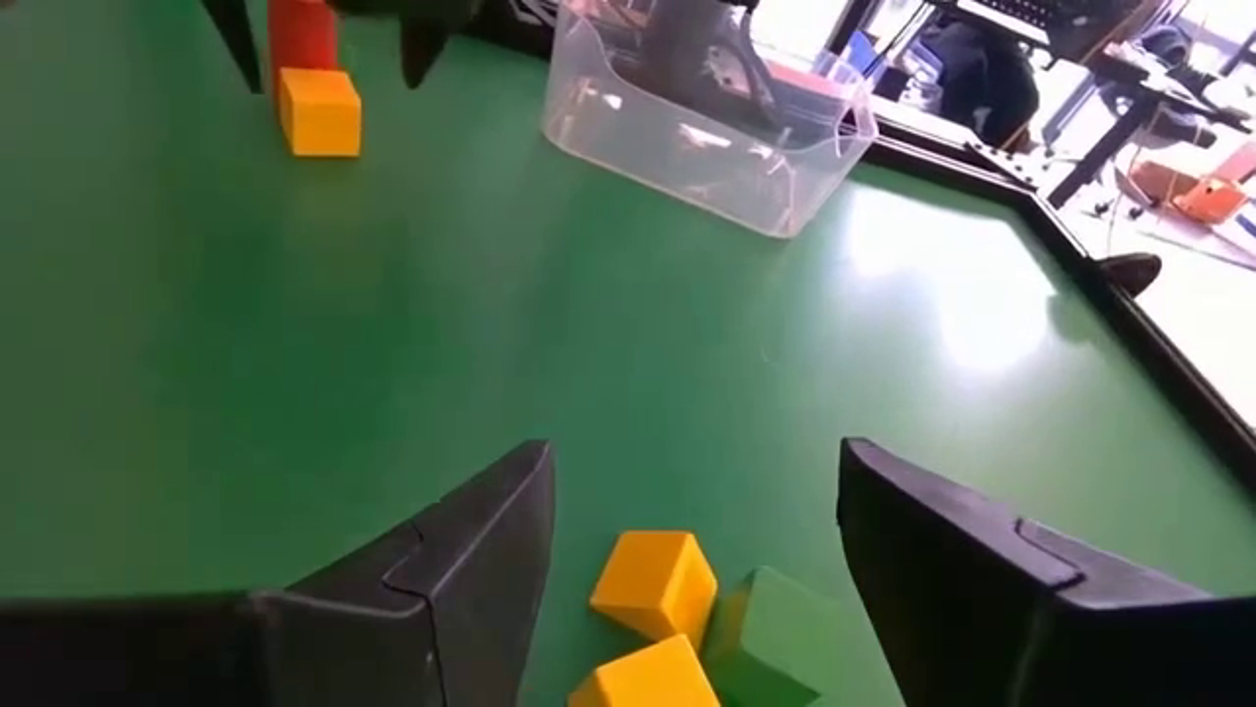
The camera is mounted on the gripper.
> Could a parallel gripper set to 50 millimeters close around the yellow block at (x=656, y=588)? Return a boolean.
True
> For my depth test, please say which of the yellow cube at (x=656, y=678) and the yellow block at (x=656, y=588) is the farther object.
yellow block
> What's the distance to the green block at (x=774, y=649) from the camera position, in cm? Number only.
18.2
